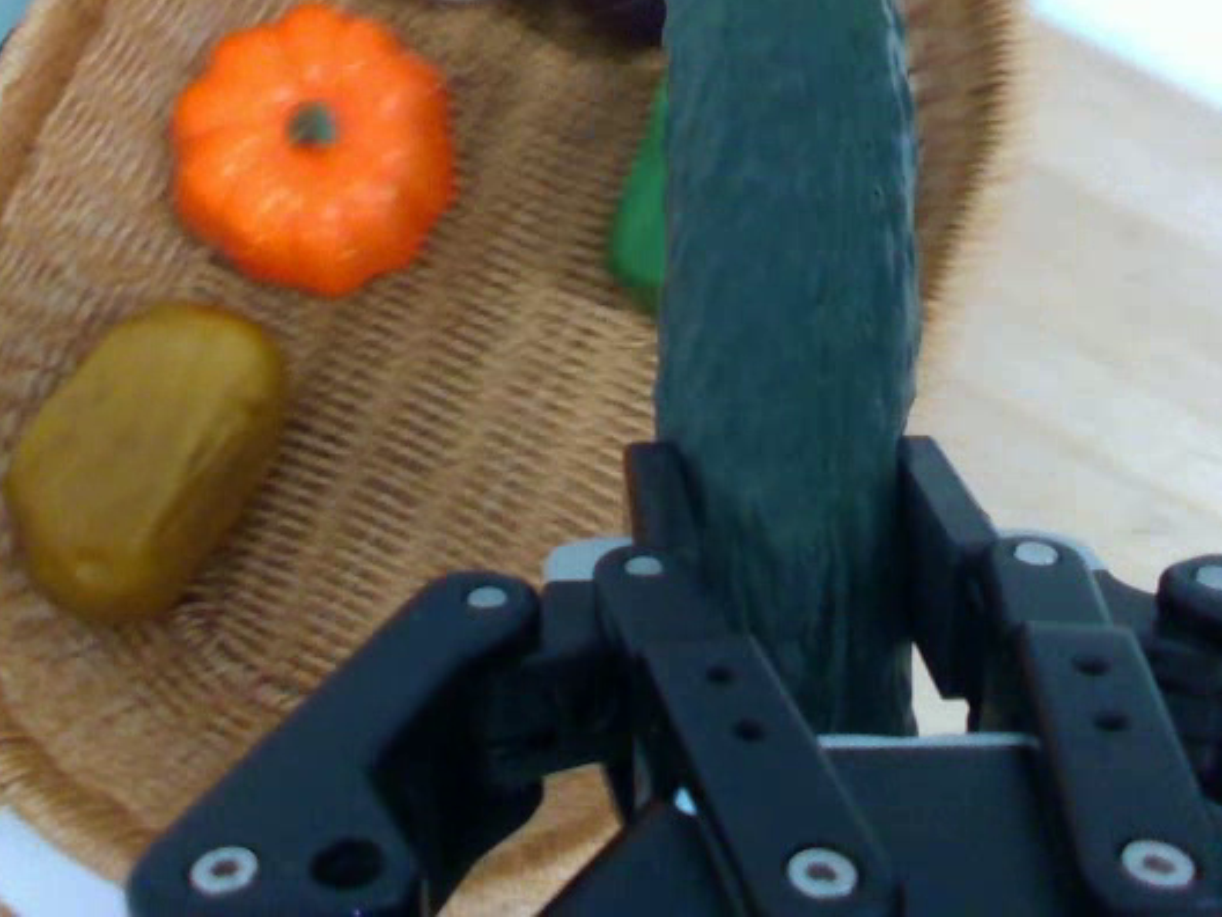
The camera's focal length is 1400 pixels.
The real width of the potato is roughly 6 cm.
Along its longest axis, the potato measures 9 cm.
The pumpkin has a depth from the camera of 39 cm.
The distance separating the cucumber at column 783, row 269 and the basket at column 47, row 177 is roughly 30 cm.
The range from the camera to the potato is 38 cm.
